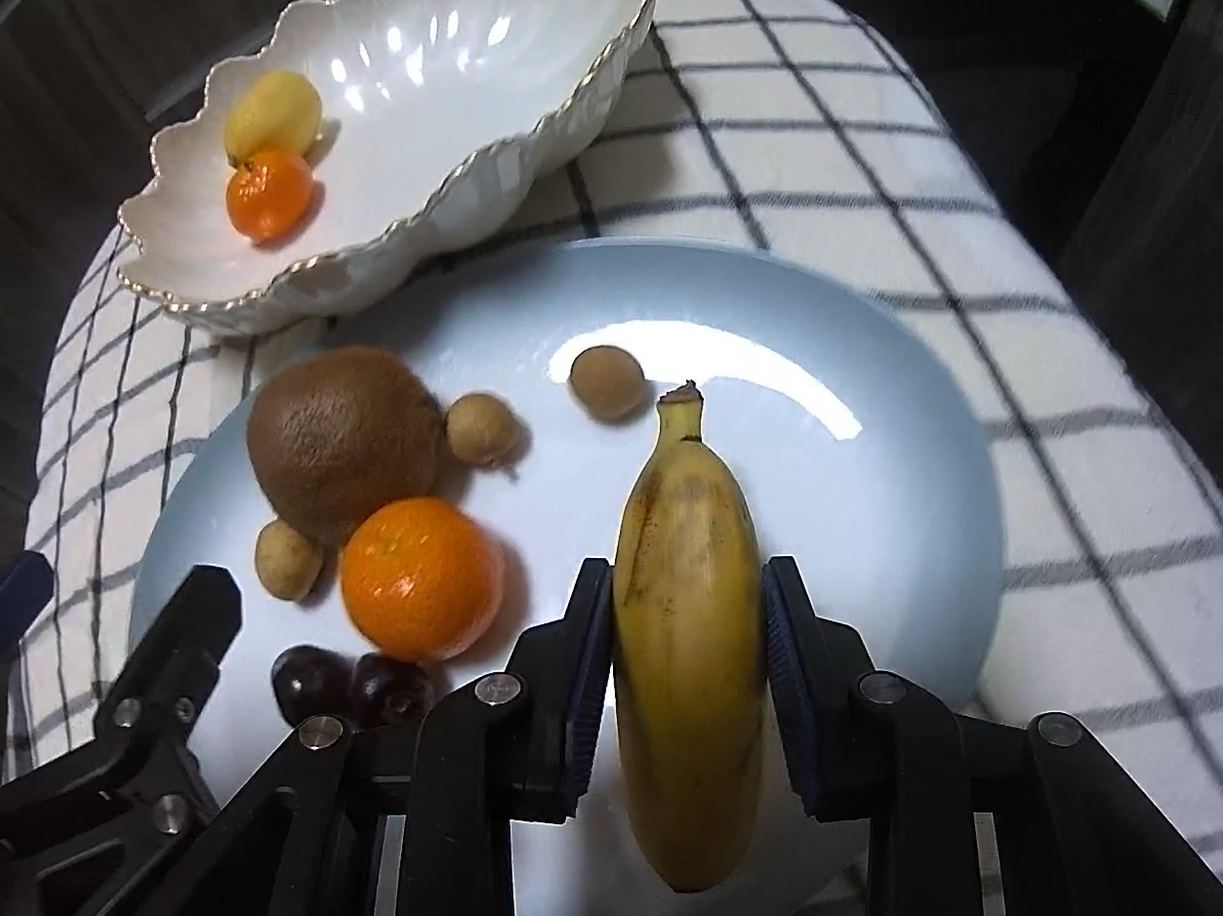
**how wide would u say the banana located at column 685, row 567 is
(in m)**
0.026 metres.

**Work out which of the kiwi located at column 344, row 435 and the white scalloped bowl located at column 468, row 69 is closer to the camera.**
The kiwi.

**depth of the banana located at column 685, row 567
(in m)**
0.102 metres.

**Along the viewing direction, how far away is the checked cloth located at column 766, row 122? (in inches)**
10.0 inches.

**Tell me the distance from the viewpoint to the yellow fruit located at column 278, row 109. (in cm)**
22.8 centimetres.

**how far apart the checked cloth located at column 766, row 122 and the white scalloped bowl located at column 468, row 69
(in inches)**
6.9 inches.

